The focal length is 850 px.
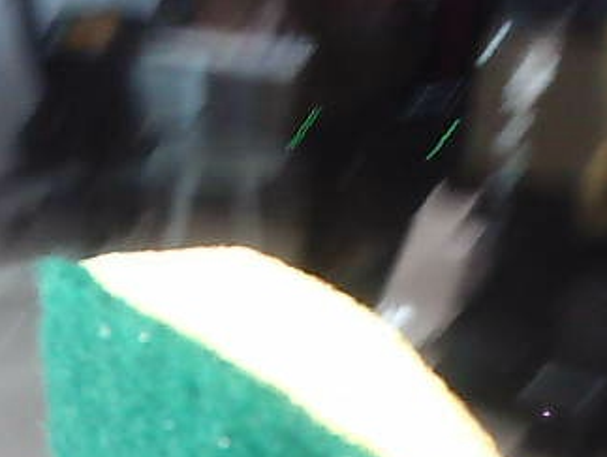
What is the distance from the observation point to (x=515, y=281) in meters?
1.437

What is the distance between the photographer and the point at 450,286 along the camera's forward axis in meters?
1.424

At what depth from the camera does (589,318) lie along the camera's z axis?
132.2cm

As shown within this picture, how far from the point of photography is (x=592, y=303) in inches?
53.55

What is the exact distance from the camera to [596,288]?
140.1 centimetres

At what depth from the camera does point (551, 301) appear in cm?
137.0

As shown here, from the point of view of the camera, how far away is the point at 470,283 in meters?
1.425

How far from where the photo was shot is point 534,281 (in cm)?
143.5

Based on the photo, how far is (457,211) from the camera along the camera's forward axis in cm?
151.8
